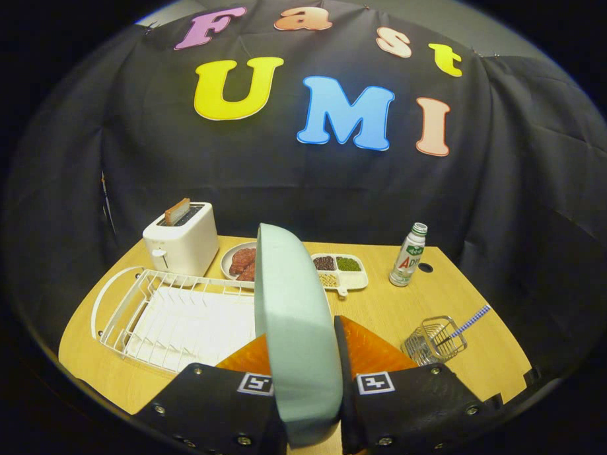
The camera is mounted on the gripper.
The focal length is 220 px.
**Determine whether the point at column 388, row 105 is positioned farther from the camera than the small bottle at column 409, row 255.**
Yes.

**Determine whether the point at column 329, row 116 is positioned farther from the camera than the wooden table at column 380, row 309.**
Yes.

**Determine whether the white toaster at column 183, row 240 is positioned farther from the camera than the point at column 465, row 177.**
No.

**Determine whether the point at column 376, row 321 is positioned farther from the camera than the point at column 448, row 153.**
No.

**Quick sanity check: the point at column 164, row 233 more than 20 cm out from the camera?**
Yes.

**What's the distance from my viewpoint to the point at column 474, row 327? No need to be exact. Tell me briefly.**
Close to 34 cm.

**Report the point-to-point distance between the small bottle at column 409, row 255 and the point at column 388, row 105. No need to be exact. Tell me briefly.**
Somewhere around 65 cm.

